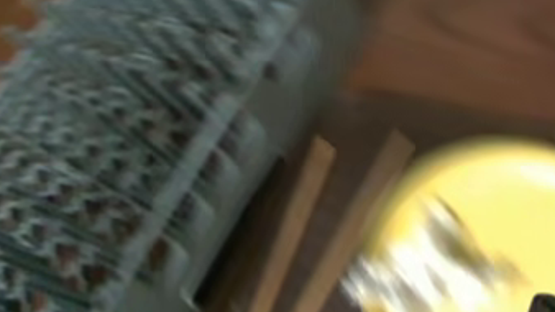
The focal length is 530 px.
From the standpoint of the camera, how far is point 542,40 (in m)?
0.439

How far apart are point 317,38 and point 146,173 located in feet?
0.732

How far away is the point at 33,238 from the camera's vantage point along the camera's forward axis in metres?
0.576

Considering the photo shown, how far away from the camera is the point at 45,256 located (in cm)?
55.6

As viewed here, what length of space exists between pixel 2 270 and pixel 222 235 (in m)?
0.290

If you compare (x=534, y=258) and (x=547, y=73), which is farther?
(x=547, y=73)

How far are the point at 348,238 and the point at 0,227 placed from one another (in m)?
0.422

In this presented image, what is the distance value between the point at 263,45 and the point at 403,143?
141mm

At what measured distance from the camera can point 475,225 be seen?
387mm

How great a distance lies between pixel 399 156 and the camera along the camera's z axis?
442 mm

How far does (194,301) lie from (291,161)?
146 mm

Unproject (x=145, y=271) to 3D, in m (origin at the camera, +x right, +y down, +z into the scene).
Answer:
(-0.099, 0.086, 0.395)

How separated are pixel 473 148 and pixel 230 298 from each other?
0.229 m

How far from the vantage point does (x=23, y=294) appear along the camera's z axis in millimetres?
540

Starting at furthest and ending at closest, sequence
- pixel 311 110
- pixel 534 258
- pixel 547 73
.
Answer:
pixel 311 110
pixel 547 73
pixel 534 258

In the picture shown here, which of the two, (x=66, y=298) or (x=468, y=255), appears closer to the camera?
(x=468, y=255)

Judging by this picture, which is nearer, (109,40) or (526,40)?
(526,40)

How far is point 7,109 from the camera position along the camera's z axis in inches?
28.85

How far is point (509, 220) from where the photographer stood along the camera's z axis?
1.239ft

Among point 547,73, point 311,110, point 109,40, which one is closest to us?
point 547,73

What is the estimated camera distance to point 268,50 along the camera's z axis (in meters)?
0.431

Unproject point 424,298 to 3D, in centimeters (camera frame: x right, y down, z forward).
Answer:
(10.2, 9.9, 37.9)

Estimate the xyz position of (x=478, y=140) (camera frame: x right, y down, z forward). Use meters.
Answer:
(0.154, -0.012, 0.417)
